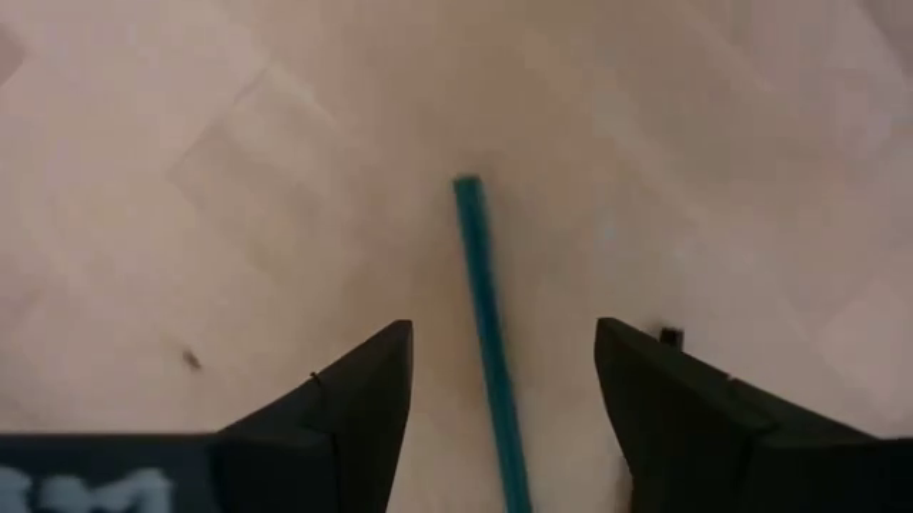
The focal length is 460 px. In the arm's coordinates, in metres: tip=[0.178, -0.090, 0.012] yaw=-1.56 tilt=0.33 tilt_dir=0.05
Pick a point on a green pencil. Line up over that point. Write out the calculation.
Green pencil: pixel (475, 257)
Spot straight below the gripper: (497, 321)
Offset right in the picture ≈ -0.006 m
Offset up in the picture ≈ 0.018 m
Picture right, in the arm's axes = (cos(yaw), sin(yaw)) = (cos(-1.56), sin(-1.56)) = (0.011, -1.000)
Picture up, in the arm's axes = (-sin(yaw), cos(yaw)) = (1.000, 0.011)
Move = offset right · picture right + offset up · picture up = -0.006 · (0.011, -1.000) + 0.018 · (1.000, 0.011) = (0.018, 0.006) m
Goal = tip + move = (0.178, -0.090) + (0.018, 0.006) = (0.196, -0.084) m
Distance to move = √(0.018² + 0.006²) = 0.019 m
Lined up to begin with (within 0.02 m)? 0.019 < 0.02, so yes
